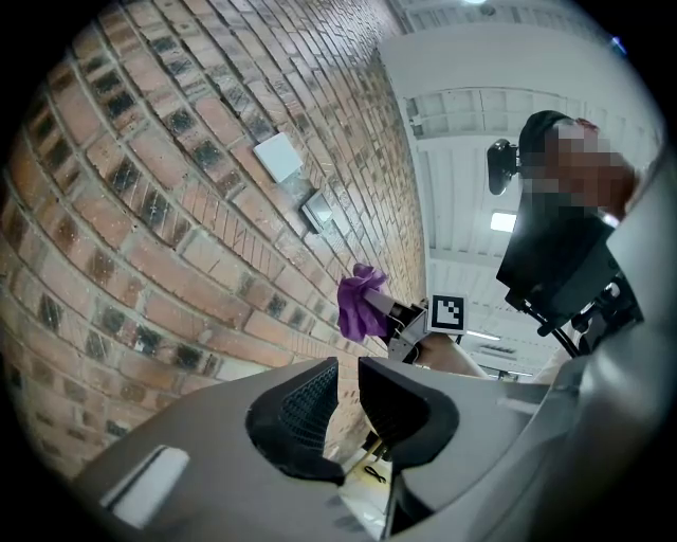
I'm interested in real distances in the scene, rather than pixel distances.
Prompt: Tell me the distance between the point at x=290, y=283 and the point at x=242, y=357. Use a full sentence.
Response: The direct distance between the point at x=290, y=283 and the point at x=242, y=357 works out to 20.4 centimetres.

Prompt: Tell me if the point at x=279, y=184 is nearer to the camera than 60 centimetres. Reply YES or NO.
Response: YES

Prompt: Estimate the camera's range to the point at x=242, y=357. Use a full sentence.
Response: The point at x=242, y=357 has a depth from the camera of 29.7 centimetres.

Prompt: What depth would a depth sensor at the camera report for the point at x=241, y=353? Use a full sentence.
Response: The estimated depth of the point at x=241, y=353 from the camera is 29.5 centimetres.

Prompt: closer one? the point at x=325, y=292 / the point at x=290, y=283
Use a full sentence.
Response: Comparing the point at x=325, y=292 and the point at x=290, y=283, the smaller distance from the camera belongs to the point at x=290, y=283.

